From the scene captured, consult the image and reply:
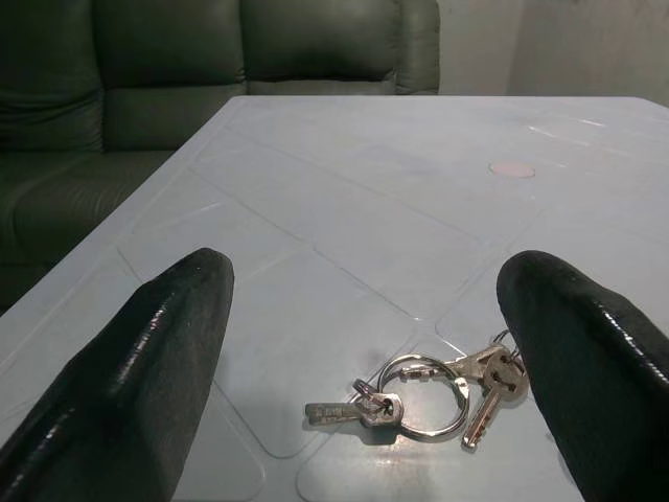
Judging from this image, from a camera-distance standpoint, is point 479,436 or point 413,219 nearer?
point 479,436

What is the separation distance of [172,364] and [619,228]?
38.3 cm

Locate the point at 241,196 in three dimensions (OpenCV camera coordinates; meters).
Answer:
(-0.085, -0.046, 0.402)

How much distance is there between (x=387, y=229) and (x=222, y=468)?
220 mm

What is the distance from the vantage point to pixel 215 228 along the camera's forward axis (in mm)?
344

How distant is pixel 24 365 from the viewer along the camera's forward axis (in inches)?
8.41

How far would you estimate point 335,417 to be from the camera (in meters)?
0.19

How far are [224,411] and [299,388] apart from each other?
3.5cm

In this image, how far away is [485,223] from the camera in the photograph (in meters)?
0.35

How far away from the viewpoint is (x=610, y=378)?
2.55 inches

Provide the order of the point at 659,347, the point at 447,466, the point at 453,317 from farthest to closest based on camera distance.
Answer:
1. the point at 453,317
2. the point at 447,466
3. the point at 659,347

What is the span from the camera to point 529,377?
91 mm

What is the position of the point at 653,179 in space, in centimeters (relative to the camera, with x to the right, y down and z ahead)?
(33.6, -6.8, 44.4)

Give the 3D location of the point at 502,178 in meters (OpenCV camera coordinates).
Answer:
(0.178, -0.069, 0.444)

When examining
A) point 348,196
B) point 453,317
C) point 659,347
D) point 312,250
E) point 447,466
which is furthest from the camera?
point 348,196

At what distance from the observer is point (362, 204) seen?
38.6 cm

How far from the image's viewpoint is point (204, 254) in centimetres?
9.3

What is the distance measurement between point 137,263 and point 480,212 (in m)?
0.28

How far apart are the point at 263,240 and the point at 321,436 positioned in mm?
178

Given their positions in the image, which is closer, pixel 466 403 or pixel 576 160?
pixel 466 403

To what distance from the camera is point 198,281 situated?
0.269 feet

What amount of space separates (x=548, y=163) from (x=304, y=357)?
1.314 feet

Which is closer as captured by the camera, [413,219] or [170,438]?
[170,438]
